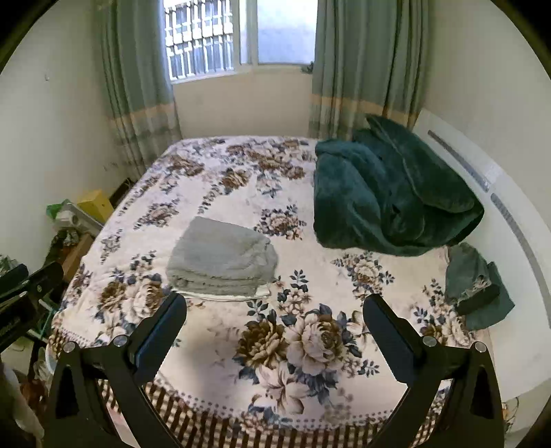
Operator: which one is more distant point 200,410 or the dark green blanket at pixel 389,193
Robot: the dark green blanket at pixel 389,193
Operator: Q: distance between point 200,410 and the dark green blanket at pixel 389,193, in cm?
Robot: roughly 89.1 centimeters
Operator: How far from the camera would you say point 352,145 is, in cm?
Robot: roughly 93.9 centimeters
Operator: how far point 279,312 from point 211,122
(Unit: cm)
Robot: roughly 159.6 centimeters
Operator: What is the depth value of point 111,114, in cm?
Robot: roughly 132.8 centimeters
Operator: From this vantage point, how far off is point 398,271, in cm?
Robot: roughly 66.5 centimeters
